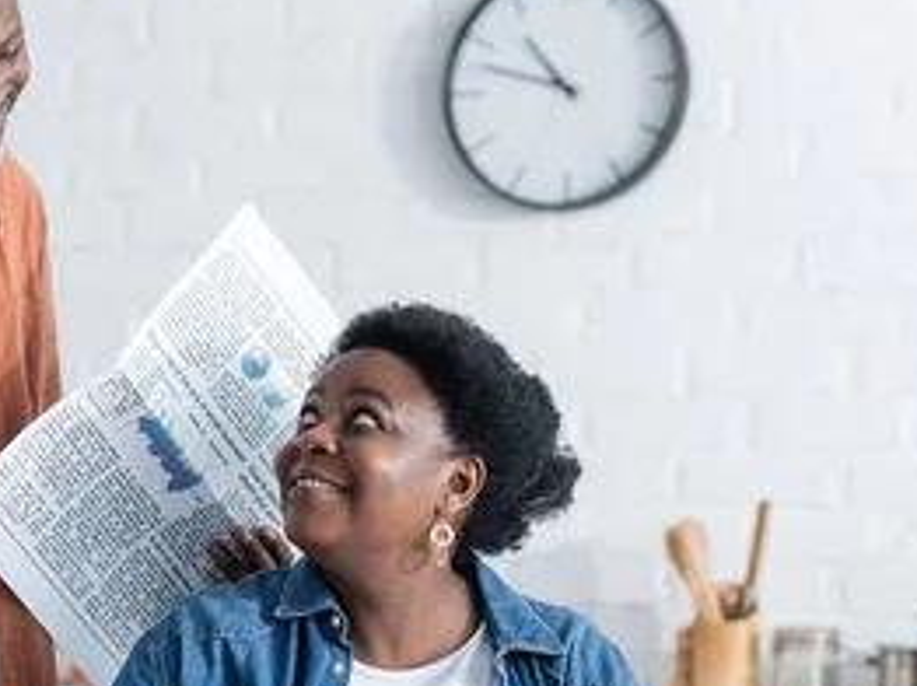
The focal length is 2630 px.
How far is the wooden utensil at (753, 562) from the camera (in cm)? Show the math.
Opposite edges: (767, 499), (745, 611)
Real size ≈ 17.4 cm
Size in the image = sqrt((767 - 745)^2 + (611 - 499)^2) = 114 px
Depth = focal length * real size / size in the image = 2630 * 17.4 / 114 = 401.4 cm
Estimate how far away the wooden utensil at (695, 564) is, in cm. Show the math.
Opposite edges: (682, 518), (706, 623)
Real size ≈ 16.6 cm
Size in the image = sqrt((706 - 682)^2 + (623 - 518)^2) = 108 px
Depth = focal length * real size / size in the image = 2630 * 16.6 / 108 = 404.2 cm
